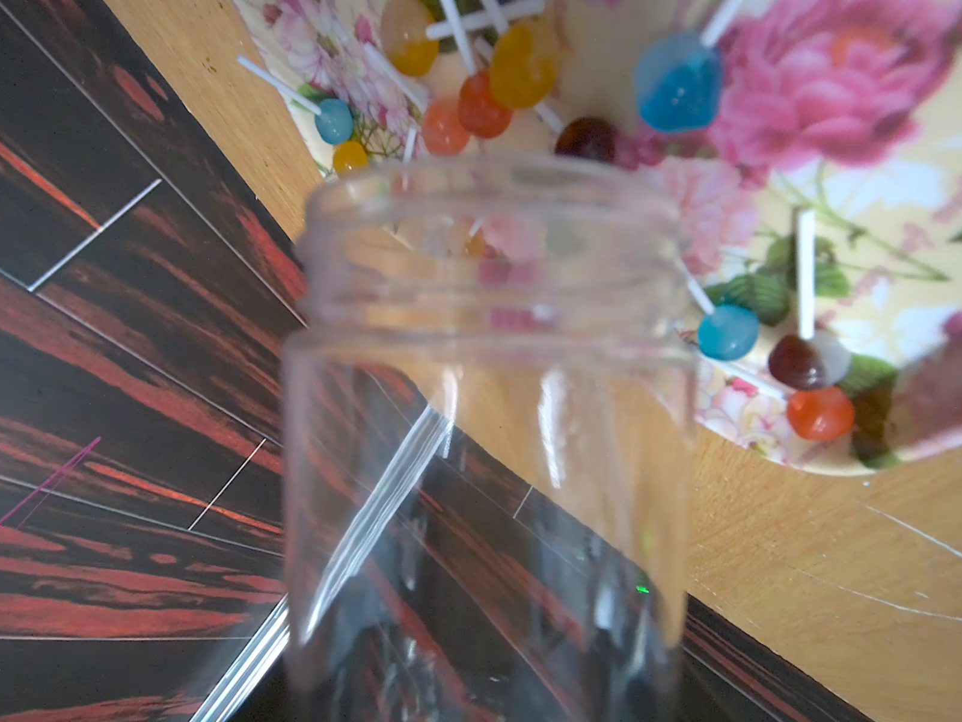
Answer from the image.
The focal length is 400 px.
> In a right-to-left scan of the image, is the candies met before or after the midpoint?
before
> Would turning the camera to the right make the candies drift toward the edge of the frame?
no
